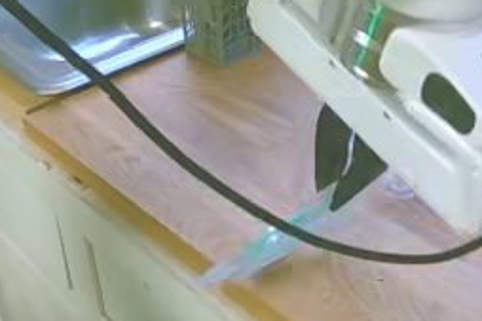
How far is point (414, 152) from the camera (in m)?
0.398
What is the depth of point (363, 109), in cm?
41.8
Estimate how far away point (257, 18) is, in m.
0.465
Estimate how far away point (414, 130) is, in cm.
39.4
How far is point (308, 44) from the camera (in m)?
0.434
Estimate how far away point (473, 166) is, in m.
0.355
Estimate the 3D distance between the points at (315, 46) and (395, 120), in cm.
6.6
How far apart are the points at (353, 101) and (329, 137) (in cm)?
5.7
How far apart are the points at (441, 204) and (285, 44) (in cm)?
13.4
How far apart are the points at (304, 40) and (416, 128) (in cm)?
8.8
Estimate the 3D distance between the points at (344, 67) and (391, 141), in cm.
4.9
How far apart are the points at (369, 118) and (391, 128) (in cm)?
1.8
